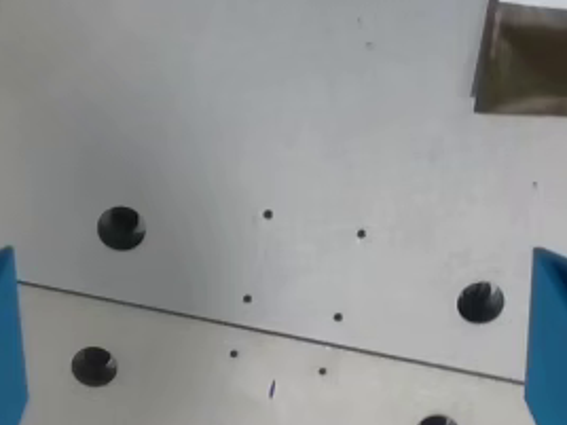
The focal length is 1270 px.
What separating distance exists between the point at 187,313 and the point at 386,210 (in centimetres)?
8.8

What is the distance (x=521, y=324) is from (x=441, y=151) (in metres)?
0.079

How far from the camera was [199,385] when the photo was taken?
504mm

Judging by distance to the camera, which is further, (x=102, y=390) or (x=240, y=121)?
(x=102, y=390)

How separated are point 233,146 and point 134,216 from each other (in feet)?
0.153

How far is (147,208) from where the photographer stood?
476 millimetres

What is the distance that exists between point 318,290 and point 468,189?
0.227 ft

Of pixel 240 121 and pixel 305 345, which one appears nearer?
pixel 240 121

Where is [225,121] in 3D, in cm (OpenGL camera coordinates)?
(-2.1, 3.3, -46.3)

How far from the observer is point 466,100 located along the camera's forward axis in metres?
0.461

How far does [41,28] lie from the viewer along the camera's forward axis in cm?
44.9

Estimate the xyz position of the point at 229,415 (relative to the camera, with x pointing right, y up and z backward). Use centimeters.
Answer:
(-2.2, -8.2, -51.0)

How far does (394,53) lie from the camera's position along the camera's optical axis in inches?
17.87

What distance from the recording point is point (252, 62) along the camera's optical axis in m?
0.455

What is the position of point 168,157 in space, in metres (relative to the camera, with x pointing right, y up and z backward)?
(-0.042, 0.020, -0.468)

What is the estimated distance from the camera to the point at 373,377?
0.503 metres

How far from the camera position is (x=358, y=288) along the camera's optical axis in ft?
1.604

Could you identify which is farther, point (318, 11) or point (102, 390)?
point (102, 390)

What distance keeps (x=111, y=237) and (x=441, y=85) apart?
13.5cm

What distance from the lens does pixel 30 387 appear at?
0.505 metres

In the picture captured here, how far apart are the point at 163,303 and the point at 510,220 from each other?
0.445 feet
